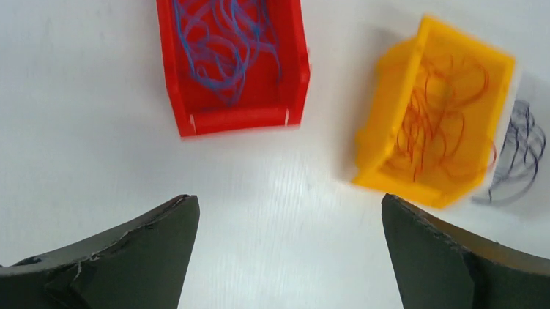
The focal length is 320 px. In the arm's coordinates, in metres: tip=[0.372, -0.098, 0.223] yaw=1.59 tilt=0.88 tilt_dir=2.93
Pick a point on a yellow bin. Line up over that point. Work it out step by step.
Yellow bin: pixel (426, 149)
Where the gripper would land: (240, 177)
Offset right in the image: about 0.225 m
Offset up in the image: about 0.034 m
Image right, in the arm's axes = (cos(yaw), sin(yaw)) = (cos(1.59), sin(1.59)) = (-0.019, 1.000)
Image up, in the arm's axes = (-sin(yaw), cos(yaw)) = (-1.000, -0.019)
Move = offset right * image right + offset up * image up = 0.225 * (-0.019, 1.000) + 0.034 * (-1.000, -0.019) = (-0.038, 0.224) m
Target = tip + move = (0.372, -0.098) + (-0.038, 0.224) = (0.334, 0.126) m
Distance to move = sqrt((-0.038)^2 + 0.224^2) = 0.227 m
Lined up already (within 0.02 m)? 0.227 >= 0.02, so no
